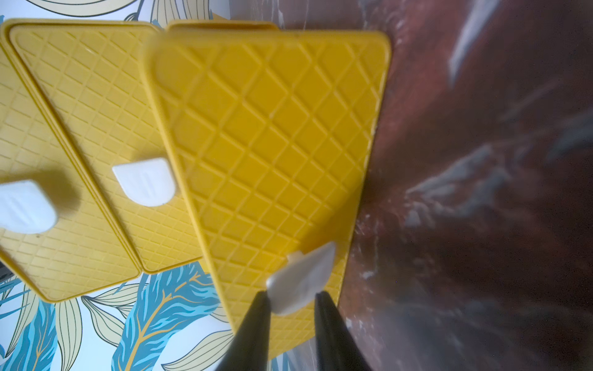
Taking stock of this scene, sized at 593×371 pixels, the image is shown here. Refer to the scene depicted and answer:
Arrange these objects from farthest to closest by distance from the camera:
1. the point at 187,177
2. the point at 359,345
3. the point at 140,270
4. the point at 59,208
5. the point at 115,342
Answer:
the point at 115,342, the point at 140,270, the point at 59,208, the point at 359,345, the point at 187,177

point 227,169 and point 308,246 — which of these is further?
point 308,246

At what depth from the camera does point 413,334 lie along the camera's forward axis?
0.266ft

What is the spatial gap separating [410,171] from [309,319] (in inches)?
4.14

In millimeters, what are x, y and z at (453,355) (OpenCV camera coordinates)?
(51, 51, 66)

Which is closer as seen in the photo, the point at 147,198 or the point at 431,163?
the point at 431,163

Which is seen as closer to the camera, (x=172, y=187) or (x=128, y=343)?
(x=172, y=187)

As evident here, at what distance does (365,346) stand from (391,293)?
0.183ft

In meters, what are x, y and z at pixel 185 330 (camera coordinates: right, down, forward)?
(-0.318, 0.415, 0.624)

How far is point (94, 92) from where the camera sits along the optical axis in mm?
127

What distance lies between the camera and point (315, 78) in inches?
2.39

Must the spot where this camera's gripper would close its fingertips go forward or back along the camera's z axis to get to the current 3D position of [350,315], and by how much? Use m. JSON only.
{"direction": "forward", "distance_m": 0.038}

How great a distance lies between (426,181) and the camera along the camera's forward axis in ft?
0.208

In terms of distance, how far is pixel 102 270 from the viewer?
183 millimetres

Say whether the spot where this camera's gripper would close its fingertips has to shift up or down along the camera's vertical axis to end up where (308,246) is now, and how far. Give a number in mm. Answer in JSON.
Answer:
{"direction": "up", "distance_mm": 22}

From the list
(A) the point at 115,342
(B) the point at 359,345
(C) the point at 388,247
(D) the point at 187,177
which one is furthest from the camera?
(A) the point at 115,342

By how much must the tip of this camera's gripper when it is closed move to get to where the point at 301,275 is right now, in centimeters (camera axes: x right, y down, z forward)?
(0.4, -1.1, 0.0)

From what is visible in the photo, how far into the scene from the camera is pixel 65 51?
0.115 meters

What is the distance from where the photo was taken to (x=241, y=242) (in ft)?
0.263

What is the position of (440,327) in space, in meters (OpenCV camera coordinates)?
(0.049, 0.044, 0.068)

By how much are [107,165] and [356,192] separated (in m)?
0.169

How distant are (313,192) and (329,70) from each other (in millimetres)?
41

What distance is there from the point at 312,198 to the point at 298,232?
0.66 inches

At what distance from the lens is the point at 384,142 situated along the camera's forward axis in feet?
0.252

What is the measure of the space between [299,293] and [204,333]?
2.309 feet

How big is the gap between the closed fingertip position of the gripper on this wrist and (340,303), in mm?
67

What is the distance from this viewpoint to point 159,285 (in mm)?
663
